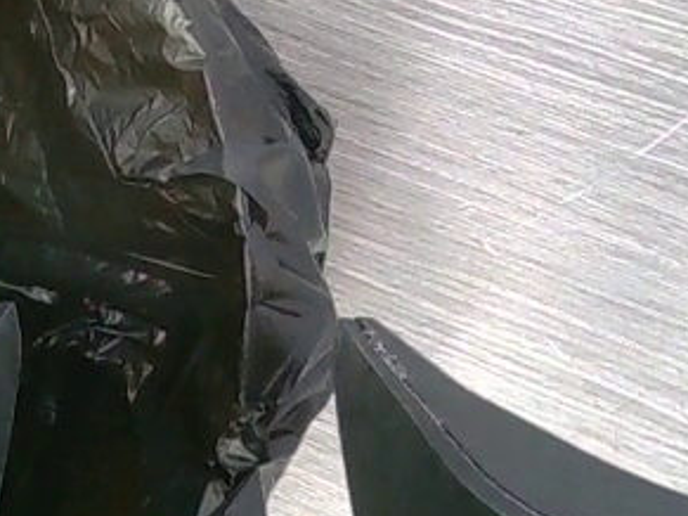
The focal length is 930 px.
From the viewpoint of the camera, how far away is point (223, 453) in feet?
0.484

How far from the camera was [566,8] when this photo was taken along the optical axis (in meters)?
0.389

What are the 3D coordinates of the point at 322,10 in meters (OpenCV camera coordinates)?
(-0.010, -0.105, 0.395)

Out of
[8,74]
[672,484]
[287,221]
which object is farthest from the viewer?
[672,484]

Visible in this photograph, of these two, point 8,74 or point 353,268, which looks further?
point 353,268

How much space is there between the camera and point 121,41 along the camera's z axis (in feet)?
0.522

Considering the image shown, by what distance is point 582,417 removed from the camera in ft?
1.278

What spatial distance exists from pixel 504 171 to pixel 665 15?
3.42 inches

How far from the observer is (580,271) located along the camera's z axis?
389 mm

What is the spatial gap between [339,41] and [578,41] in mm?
95

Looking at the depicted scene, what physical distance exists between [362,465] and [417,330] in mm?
262

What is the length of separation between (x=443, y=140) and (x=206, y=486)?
0.869ft

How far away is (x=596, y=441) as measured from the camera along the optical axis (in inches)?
15.31

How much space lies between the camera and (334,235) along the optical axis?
39.5 cm

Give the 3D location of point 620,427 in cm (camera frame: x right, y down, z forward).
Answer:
(10.7, 6.6, 38.9)

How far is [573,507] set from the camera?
0.249 feet

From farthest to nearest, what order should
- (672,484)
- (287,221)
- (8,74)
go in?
1. (672,484)
2. (8,74)
3. (287,221)

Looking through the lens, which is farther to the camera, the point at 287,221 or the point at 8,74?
the point at 8,74

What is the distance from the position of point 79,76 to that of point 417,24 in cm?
24.3

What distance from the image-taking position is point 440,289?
1.287 feet

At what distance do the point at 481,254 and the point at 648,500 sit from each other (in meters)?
0.314

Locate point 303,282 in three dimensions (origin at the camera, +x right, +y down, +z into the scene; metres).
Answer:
(-0.007, 0.004, 0.158)

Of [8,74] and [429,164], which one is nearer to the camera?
[8,74]
